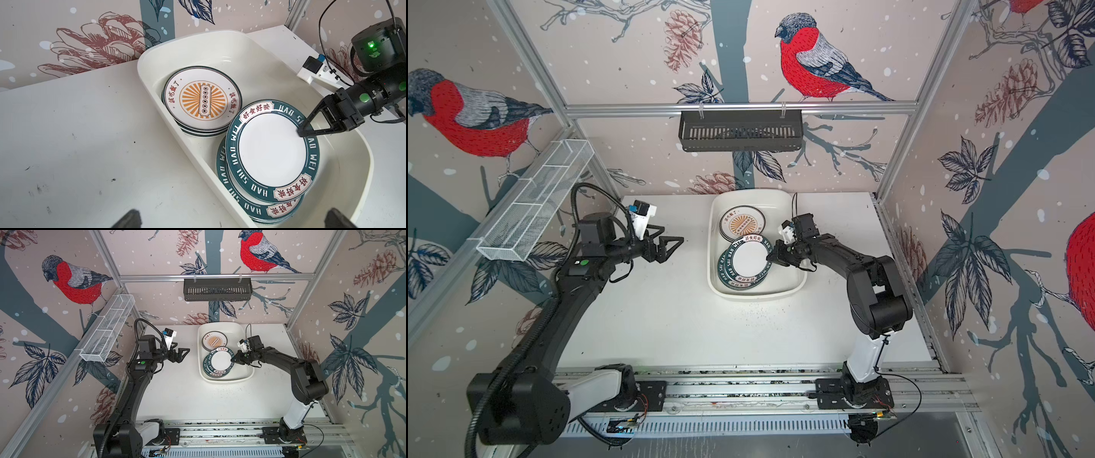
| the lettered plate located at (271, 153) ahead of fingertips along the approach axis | 0.228 meters |
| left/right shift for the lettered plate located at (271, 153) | 0.078 meters right |
